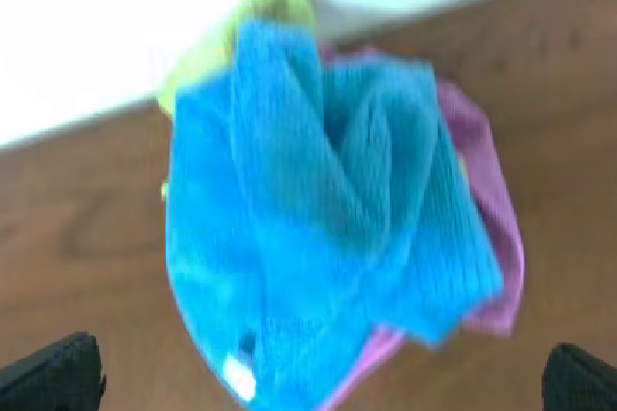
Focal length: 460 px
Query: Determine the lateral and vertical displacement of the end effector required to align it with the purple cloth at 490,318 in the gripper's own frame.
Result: It's 9.4 cm right and 8.9 cm down in the gripper's frame.
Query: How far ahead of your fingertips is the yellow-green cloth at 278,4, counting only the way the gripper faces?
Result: 24.1 cm ahead.
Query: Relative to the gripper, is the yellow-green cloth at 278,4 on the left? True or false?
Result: True.
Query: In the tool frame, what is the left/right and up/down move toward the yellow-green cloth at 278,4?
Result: Shift 2.8 cm left and 6.9 cm up.
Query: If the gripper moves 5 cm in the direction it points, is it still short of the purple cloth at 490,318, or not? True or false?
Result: True.
